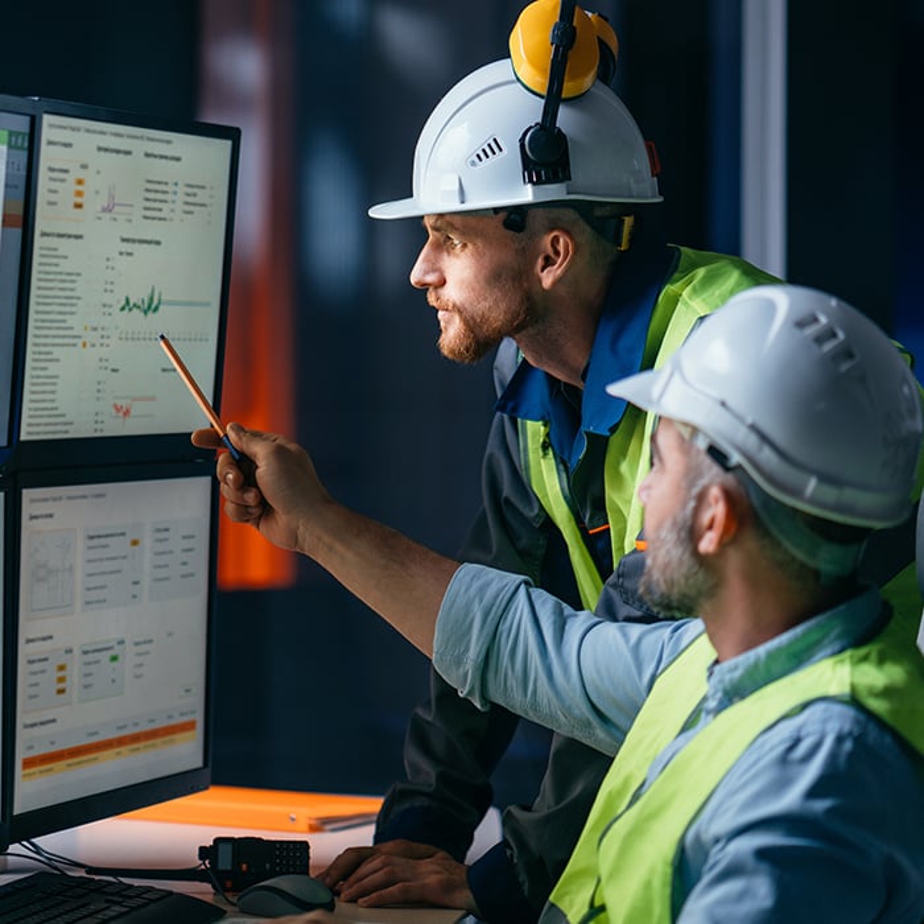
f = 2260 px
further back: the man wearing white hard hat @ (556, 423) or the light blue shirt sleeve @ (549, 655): The man wearing white hard hat
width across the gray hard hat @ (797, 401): 0.20 meters
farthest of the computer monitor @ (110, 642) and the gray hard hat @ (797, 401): The computer monitor
